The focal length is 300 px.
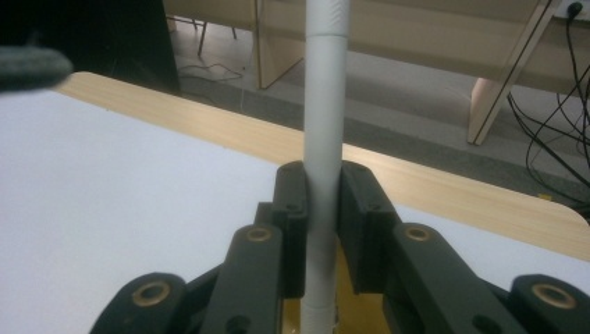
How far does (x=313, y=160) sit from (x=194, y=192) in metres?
0.253

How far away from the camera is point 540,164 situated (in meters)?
1.384

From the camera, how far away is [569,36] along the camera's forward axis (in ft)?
3.612

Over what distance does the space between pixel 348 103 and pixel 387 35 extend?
0.455 meters

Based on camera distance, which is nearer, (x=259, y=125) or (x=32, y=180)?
(x=32, y=180)

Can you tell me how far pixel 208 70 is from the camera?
6.474ft

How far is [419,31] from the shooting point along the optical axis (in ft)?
4.211

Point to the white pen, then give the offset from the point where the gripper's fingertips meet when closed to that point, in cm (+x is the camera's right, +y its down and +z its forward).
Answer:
[324, 105], offset (0.0, -2.4, -2.8)

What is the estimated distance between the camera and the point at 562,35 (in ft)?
3.643

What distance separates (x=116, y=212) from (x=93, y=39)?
45.16 inches

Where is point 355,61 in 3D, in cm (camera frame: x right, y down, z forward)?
(43.1, -74.3, 213.6)

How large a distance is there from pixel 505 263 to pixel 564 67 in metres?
1.337

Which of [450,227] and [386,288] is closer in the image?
[386,288]

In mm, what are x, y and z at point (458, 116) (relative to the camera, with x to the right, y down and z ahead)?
(909, -282, 1669)

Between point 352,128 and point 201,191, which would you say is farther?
point 352,128

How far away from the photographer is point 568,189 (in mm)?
1276

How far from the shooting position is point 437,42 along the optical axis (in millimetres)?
1286

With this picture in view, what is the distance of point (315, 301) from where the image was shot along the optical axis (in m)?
0.098
